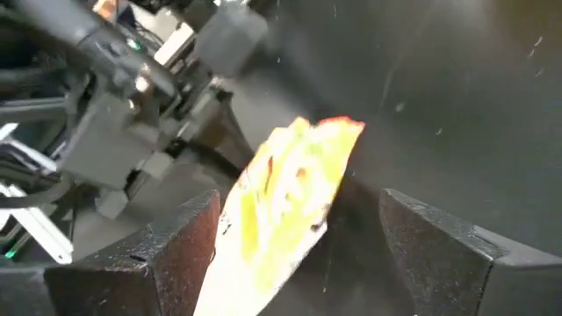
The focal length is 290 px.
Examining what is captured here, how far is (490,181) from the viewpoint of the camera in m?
0.147

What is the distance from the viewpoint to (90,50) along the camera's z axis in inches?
6.42

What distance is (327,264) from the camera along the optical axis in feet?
0.584

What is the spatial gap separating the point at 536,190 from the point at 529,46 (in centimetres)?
8.6

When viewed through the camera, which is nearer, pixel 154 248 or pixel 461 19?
pixel 154 248

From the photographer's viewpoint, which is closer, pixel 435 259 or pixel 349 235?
pixel 435 259

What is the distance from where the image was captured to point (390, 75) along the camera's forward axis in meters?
0.209

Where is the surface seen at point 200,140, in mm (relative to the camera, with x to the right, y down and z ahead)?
(-57, -12, 206)

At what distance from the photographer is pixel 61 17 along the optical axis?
0.162 m

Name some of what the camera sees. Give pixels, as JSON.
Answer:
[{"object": "packet", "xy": [284, 190]}]

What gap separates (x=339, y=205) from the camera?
0.190 m

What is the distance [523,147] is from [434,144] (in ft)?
0.136

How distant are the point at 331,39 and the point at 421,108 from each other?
11.8 cm

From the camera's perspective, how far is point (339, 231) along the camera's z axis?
0.183 meters

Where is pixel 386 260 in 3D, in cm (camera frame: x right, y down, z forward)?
(6.0, 5.8, 16.0)

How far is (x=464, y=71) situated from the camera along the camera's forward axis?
0.585 ft

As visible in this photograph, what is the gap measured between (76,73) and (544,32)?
272 millimetres

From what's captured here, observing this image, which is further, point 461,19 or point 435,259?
point 461,19
